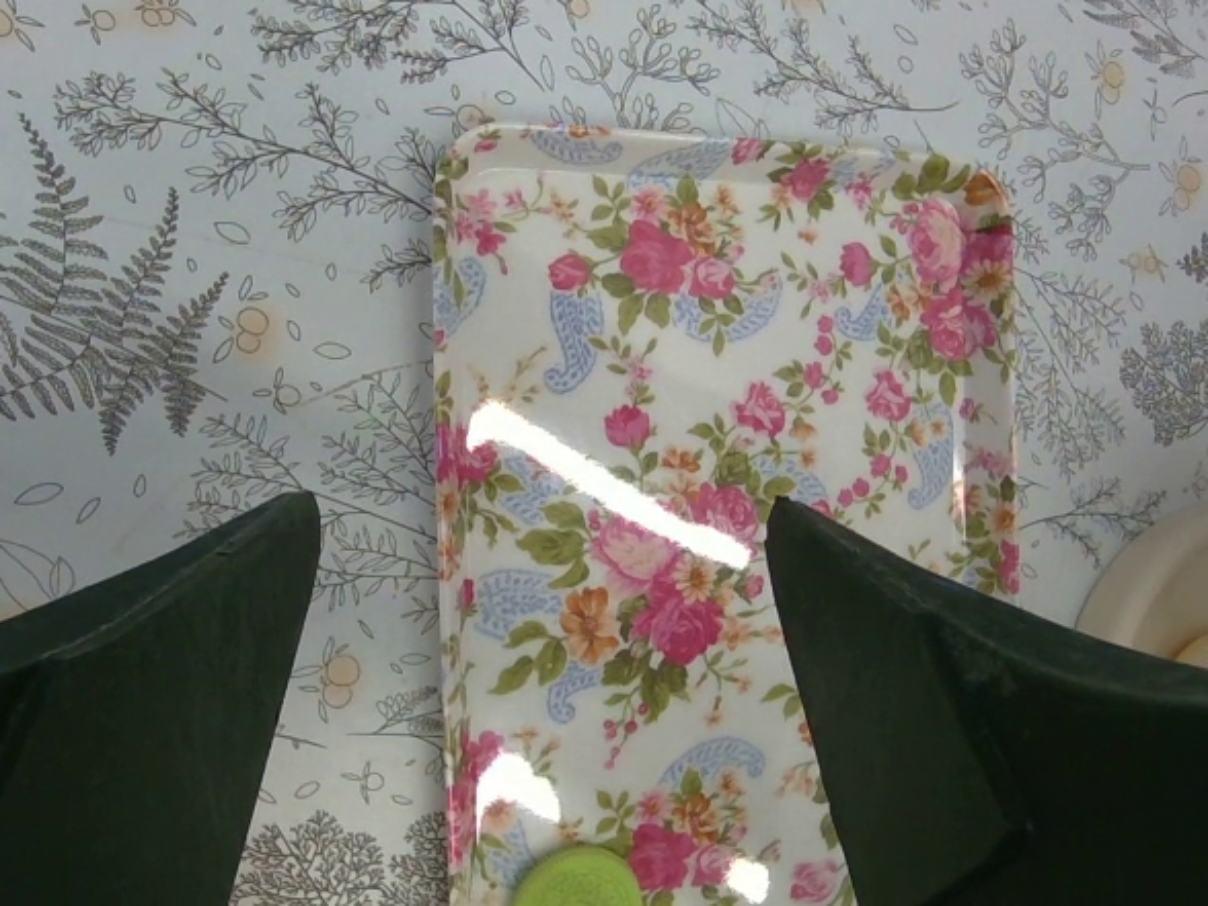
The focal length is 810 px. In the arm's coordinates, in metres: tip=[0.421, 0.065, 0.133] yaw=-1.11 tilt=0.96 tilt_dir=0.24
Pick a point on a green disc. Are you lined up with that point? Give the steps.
Green disc: pixel (578, 876)
Where the gripper would land, going straight down: (452, 496)
Gap right in the image ≈ 0.043 m
Gap up in the image ≈ -0.123 m
Image right, in the arm's axes = (cos(yaw), sin(yaw)) = (cos(-1.11), sin(-1.11)) = (0.445, -0.896)
Image up, in the arm's axes = (-sin(yaw), cos(yaw)) = (0.896, 0.445)
Move = gap right × image right + gap up × image up = 0.043 × (0.445, -0.896) + (-0.123) × (0.896, 0.445) = (-0.091, -0.093) m
Target = tip + move = (0.421, 0.065) + (-0.091, -0.093) = (0.330, -0.028) m
Distance to move = √((-0.091)² + (-0.093)²) = 0.130 m
Lined up (within 0.02 m)? 0.130 ≥ 0.02, so no
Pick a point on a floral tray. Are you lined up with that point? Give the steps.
Floral tray: pixel (693, 331)
Where the gripper would land, going straight down: (452, 496)
Gap right in the image ≈ 0.084 m
Gap up in the image ≈ 0.054 m
Image right, in the arm's axes = (cos(yaw), sin(yaw)) = (cos(-1.11), sin(-1.11)) = (0.445, -0.896)
Image up, in the arm's axes = (-sin(yaw), cos(yaw)) = (0.896, 0.445)
Move = gap right × image right + gap up × image up = 0.084 × (0.445, -0.896) + 0.054 × (0.896, 0.445) = (0.086, -0.051) m
Target = tip + move = (0.421, 0.065) + (0.086, -0.051) = (0.507, 0.014) m
Distance to move = √(0.086² + (-0.051)²) = 0.100 m
Lined up (within 0.02 m)? 0.100 ≥ 0.02, so no
